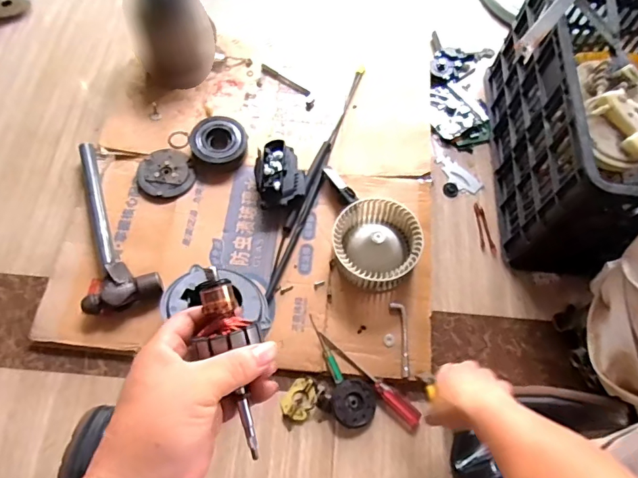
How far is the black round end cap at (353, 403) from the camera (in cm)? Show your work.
Edge pixels: (353, 378), (353, 428)
Actual size: about 7.5 cm
Apparent size = 428 - 378 = 50 px
Focal length: about 470 px
Depth = focal length * actual size / apparent size = 470 * 7.5 / 50 = 70.5 cm
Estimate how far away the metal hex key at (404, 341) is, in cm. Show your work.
Edge pixels: (395, 302), (409, 377)
Actual size: about 12.2 cm
Apparent size = sqrt((409 - 395)^2 + (377 - 302)^2) = 76 px
Depth = focal length * actual size / apparent size = 470 * 12.2 / 76 = 75.4 cm
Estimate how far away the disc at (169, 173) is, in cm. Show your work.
Edge pixels: (136, 175), (195, 175)
Actual size: about 10.9 cm
Apparent size = 195 - 136 = 59 px
Depth = focal length * actual size / apparent size = 470 * 10.9 / 59 = 86.8 cm
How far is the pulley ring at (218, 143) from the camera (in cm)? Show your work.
Edge pixels: (189, 143), (247, 143)
Actual size: about 11.0 cm
Apparent size = 247 - 189 = 58 px
Depth = focal length * actual size / apparent size = 470 * 11.0 / 58 = 89.1 cm
